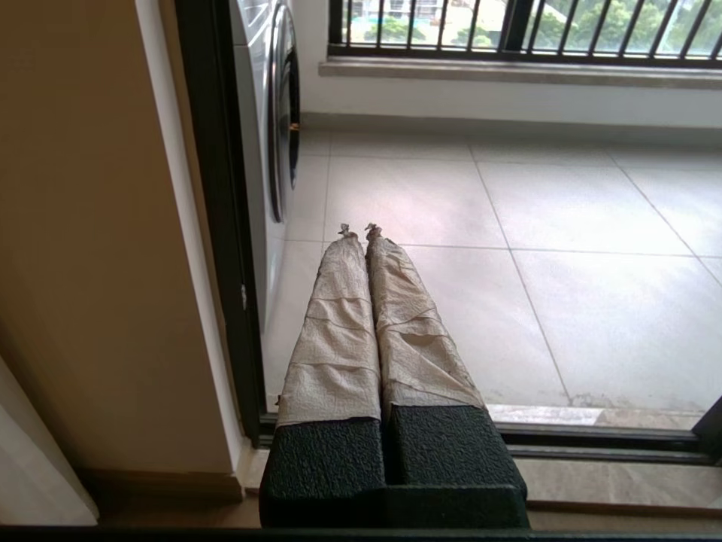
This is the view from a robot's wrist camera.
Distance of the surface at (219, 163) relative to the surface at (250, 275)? Around 8.0 inches
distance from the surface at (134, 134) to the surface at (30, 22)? Around 4.5 inches
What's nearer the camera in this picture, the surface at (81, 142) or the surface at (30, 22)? The surface at (30, 22)
